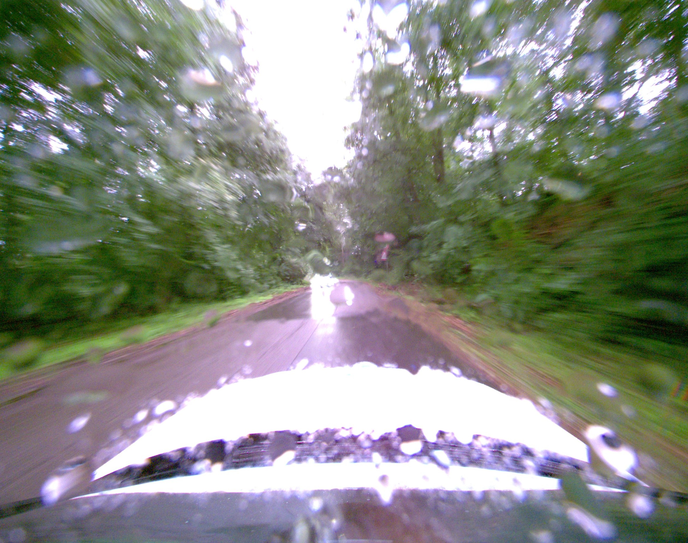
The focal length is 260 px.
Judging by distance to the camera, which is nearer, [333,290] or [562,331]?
[562,331]

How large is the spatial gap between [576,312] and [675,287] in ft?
4.96

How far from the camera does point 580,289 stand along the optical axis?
7.18 m

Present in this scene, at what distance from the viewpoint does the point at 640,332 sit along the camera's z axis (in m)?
5.01

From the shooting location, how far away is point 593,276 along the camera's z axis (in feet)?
23.6

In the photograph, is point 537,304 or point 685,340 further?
point 537,304

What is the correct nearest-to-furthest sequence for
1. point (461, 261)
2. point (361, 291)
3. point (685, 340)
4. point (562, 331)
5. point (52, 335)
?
point (685, 340) < point (562, 331) < point (52, 335) < point (461, 261) < point (361, 291)

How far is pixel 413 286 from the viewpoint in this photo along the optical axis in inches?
707

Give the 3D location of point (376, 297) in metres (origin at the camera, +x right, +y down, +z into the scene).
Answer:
(1.61, 1.56, 14.87)

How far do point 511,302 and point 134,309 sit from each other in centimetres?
1546

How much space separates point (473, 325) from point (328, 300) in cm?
763

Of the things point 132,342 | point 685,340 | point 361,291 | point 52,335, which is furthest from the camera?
point 361,291

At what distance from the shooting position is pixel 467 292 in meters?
11.8

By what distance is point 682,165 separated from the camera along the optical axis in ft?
14.6

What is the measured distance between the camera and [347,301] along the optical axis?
1309cm

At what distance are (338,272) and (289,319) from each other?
66616mm

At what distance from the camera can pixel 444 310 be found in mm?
10547

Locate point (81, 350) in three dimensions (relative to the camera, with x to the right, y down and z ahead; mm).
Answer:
(-5513, 1632, 5299)

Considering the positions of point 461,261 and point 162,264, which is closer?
point 162,264

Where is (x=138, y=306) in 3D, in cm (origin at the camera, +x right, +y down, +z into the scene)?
(-988, 170, 1211)

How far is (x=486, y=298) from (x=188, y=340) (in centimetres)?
986

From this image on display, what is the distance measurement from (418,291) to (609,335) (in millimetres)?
11010

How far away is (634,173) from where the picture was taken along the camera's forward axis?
441cm
